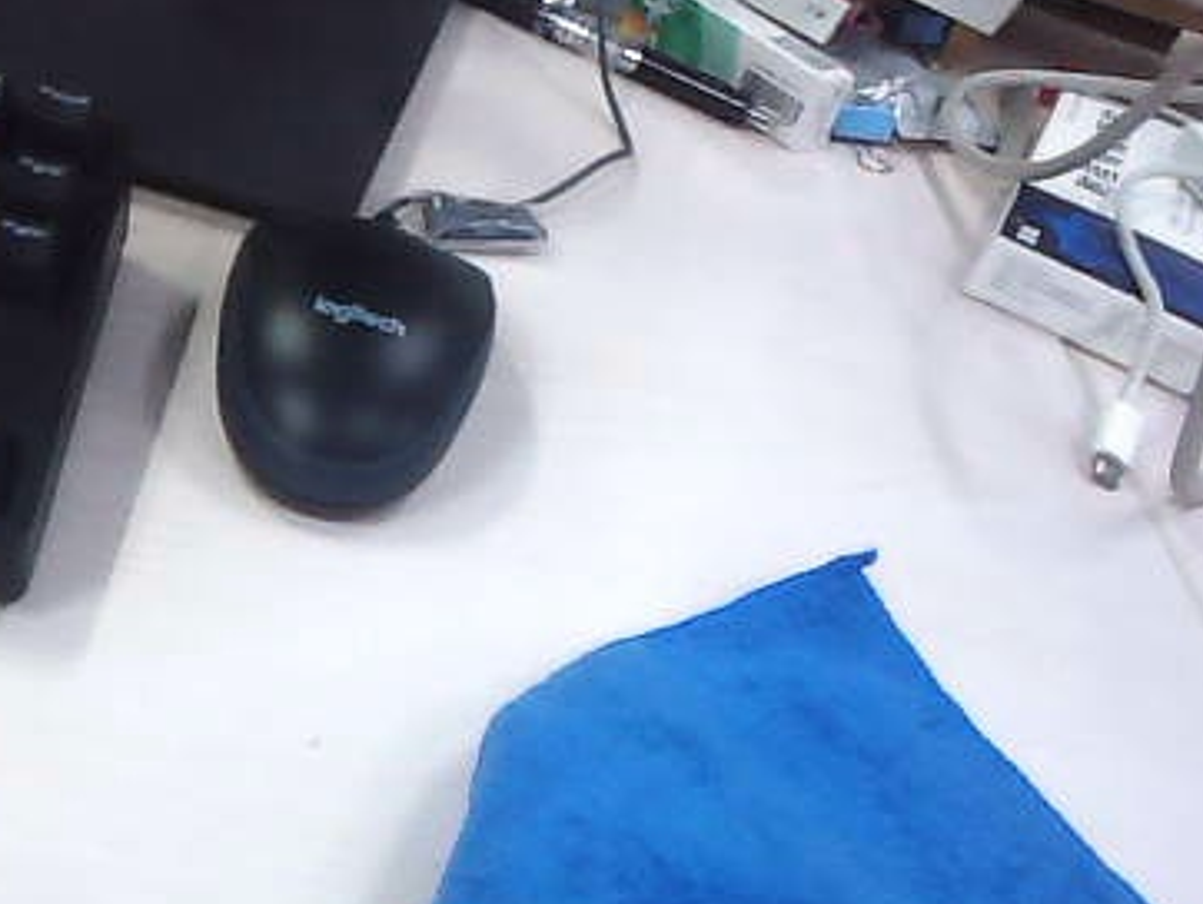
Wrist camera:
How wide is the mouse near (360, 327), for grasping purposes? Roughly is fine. 6 centimetres
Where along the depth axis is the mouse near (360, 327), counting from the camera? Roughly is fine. 32 centimetres
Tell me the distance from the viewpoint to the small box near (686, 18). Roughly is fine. 56 centimetres
